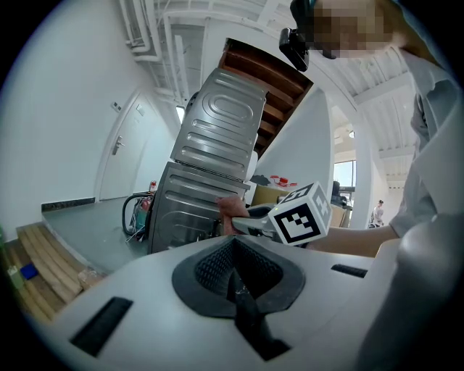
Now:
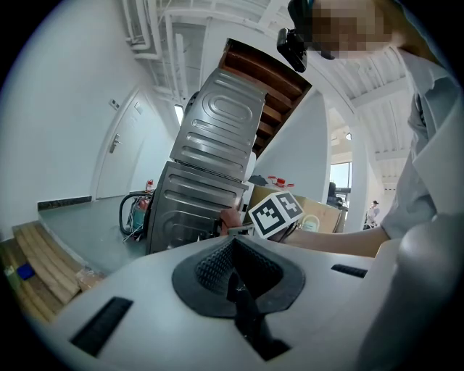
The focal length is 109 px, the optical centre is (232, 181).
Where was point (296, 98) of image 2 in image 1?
[298, 96]
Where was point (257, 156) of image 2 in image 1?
[259, 155]
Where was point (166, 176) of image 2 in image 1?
[167, 177]
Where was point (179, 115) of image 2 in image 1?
[181, 116]
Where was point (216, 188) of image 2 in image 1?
[217, 188]
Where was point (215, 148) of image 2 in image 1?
[216, 147]
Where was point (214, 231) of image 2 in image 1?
[213, 232]
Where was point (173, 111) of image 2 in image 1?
[175, 112]
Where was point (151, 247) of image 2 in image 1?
[152, 247]
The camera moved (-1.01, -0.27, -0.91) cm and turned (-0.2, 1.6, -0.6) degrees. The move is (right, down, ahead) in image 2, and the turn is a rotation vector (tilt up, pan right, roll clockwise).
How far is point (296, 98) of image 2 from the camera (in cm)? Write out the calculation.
Match in image 1: (298, 96)
Lens distortion: too large to triangulate
Estimated depth ≈ 128.8 cm
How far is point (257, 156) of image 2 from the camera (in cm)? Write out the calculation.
Match in image 1: (259, 155)
Lens distortion: small
With the camera's turn undone = (259, 155) rotated by (0.2, -1.6, 0.6) degrees = (256, 155)
Parallax in x = 256 - 257 = -1 px, too small to triangulate
Estimated depth ≈ 216.4 cm
